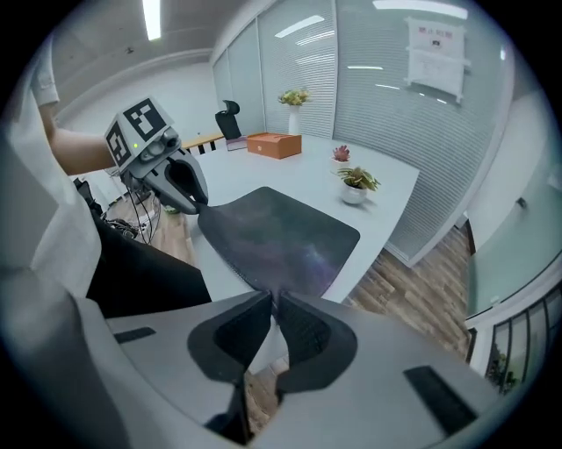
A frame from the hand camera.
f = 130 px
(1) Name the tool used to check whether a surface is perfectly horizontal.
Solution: A spirit level
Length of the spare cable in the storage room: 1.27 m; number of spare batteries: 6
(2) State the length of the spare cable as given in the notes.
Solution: 1.27 m
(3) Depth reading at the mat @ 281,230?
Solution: About 22.8cm
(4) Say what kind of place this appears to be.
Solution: It appears to be an indoor office or workroom with glass partitions and a wood-look floor.
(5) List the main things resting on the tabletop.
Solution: A dark mat, potted plants, a white vase and an orange-brown box
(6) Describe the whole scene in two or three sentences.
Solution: A fisheye view shows a white table with a dark mat, small potted plants and an orange-brown box on it. A person on the left is next to a gripper device with black-and-white square markers, and another pair of dark gripper fingers is in the foreground. Behind the table are glass partitions with blinds.
